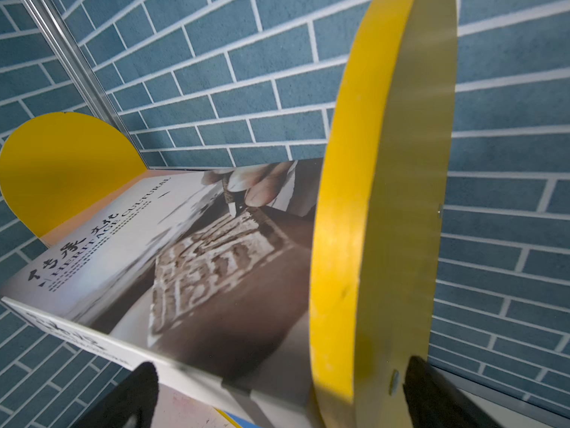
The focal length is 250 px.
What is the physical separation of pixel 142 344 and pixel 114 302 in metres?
0.047

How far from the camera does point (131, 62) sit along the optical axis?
1.469 feet

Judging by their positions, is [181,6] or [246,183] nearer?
[246,183]

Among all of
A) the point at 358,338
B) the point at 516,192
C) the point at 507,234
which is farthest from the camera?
the point at 507,234

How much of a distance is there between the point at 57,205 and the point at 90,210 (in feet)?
0.148

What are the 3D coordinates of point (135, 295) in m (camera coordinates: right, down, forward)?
(-0.089, 0.046, 0.146)

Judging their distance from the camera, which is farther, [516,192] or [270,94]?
[270,94]

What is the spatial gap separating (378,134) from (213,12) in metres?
0.356

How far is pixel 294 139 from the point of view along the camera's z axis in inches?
14.67

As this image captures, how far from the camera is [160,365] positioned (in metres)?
0.108

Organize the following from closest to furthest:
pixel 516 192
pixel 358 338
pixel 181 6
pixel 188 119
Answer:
pixel 358 338 < pixel 516 192 < pixel 181 6 < pixel 188 119

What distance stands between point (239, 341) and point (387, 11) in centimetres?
11.3

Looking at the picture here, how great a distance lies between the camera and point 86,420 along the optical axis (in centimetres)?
6.2

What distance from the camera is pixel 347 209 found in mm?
57

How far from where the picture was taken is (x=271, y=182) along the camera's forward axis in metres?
0.209

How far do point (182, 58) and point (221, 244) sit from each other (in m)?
0.344

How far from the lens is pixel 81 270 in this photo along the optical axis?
0.620ft

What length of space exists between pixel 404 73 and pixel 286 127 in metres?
0.312

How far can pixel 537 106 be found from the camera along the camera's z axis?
0.226 meters

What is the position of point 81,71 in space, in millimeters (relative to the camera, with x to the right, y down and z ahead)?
(-410, -267, 511)

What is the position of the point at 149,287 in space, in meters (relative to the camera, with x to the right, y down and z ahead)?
(-0.082, 0.042, 0.148)

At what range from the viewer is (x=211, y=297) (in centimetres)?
12.6
